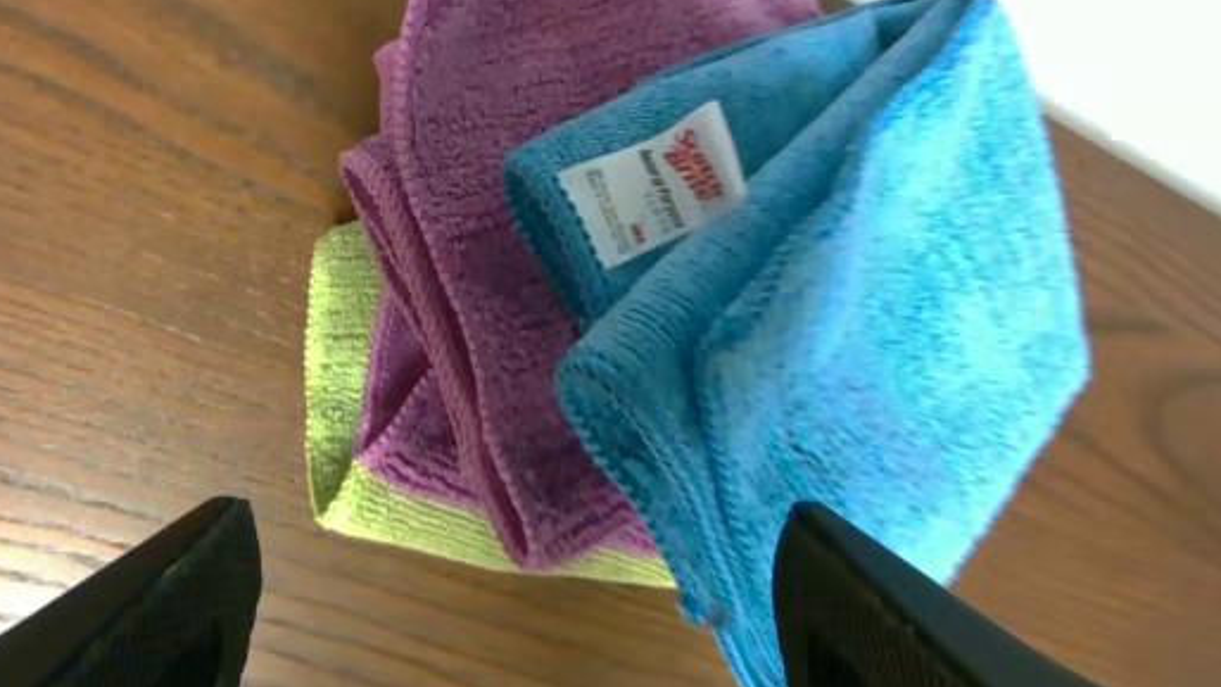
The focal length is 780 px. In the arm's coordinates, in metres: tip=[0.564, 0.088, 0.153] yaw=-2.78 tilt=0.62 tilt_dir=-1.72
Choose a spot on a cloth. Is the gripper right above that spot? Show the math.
Cloth: at (827, 357)
Going straight down, the gripper lands at: (376, 437)
Error right in the picture ≈ 0.086 m
Error up in the picture ≈ 0.020 m
Picture right, in the arm's axes = (cos(yaw), sin(yaw)) = (cos(-2.78), sin(-2.78)) = (-0.935, -0.354)
Picture up, in the arm's axes = (-sin(yaw), cos(yaw)) = (0.354, -0.935)
Move = error right × picture right + error up × picture up = 0.086 × (-0.935, -0.354) + 0.020 × (0.354, -0.935) = (-0.073, -0.049) m
Goal = tip + move = (0.564, 0.088) + (-0.073, -0.049) = (0.491, 0.039) m
Length of the move = √((-0.073)² + (-0.049)²) = 0.088 m
Lined up (within 0.02 m)? 0.088 ≥ 0.02, so no
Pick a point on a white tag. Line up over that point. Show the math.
White tag: at (659, 188)
Going straight down, the gripper lands at: (376, 437)
Error right in the picture ≈ 0.049 m
Error up in the picture ≈ 0.054 m
Picture right, in the arm's axes = (cos(yaw), sin(yaw)) = (cos(-2.78), sin(-2.78)) = (-0.935, -0.354)
Picture up, in the arm's axes = (-sin(yaw), cos(yaw)) = (0.354, -0.935)
Move = error right × picture right + error up × picture up = 0.049 × (-0.935, -0.354) + 0.054 × (0.354, -0.935) = (-0.027, -0.068) m
Goal = tip + move = (0.564, 0.088) + (-0.027, -0.068) = (0.537, 0.020) m
Length of the move = √((-0.027)² + (-0.068)²) = 0.073 m
Already lined up (within 0.02 m)? 0.073 ≥ 0.02, so no
